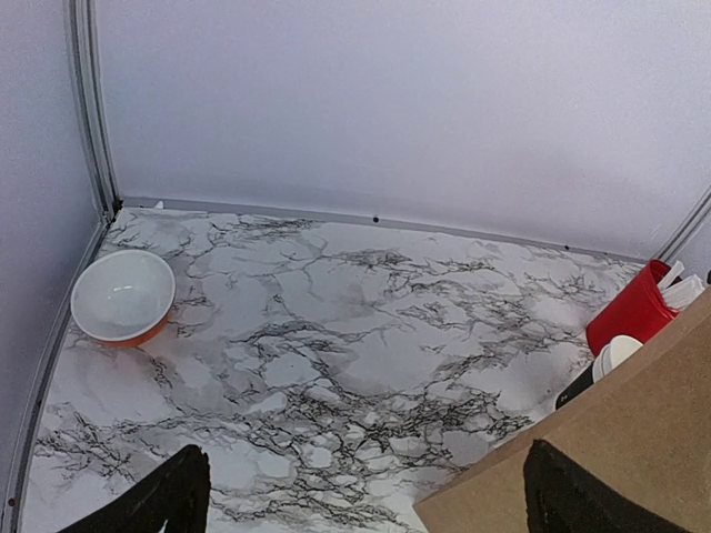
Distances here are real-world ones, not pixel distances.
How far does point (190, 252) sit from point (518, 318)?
1.512 ft

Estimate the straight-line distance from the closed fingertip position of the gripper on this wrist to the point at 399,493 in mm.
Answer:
274

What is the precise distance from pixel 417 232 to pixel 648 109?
46.7 cm

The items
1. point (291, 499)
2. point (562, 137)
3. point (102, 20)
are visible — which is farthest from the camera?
point (562, 137)

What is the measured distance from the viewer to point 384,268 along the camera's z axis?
1.684 feet

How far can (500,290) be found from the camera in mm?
538

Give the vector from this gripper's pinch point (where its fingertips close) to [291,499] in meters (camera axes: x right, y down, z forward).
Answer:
(-0.064, 0.149, 0.199)

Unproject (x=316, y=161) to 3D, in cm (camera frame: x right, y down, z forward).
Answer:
(-6.6, -16.1, 52.1)

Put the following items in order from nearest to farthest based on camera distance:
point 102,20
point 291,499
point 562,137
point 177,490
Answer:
point 177,490 < point 291,499 < point 102,20 < point 562,137

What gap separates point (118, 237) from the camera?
0.442m

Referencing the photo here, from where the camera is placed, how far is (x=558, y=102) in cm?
46.6

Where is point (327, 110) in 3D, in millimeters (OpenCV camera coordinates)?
(-46, -216, 463)

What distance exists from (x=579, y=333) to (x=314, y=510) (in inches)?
18.08

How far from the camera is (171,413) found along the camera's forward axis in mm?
316

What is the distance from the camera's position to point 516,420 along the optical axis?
1.293 ft

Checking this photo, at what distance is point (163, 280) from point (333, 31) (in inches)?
13.62

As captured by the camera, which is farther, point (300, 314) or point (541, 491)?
point (300, 314)

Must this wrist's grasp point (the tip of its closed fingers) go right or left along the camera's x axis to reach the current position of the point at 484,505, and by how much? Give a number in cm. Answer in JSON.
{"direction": "right", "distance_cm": 8.8}

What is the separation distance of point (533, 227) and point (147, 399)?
669 mm

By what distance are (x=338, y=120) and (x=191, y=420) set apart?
404mm

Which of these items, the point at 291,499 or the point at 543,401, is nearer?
the point at 291,499

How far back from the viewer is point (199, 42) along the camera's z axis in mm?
370

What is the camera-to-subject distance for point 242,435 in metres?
0.321

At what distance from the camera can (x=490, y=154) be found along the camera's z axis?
53.2 centimetres

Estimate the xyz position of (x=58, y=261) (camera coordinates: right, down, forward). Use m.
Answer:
(-0.398, -0.016, 0.380)

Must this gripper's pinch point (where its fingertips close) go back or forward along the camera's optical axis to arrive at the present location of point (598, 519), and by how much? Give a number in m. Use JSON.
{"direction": "back", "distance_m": 0.039}

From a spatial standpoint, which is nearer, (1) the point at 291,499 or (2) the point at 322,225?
(1) the point at 291,499
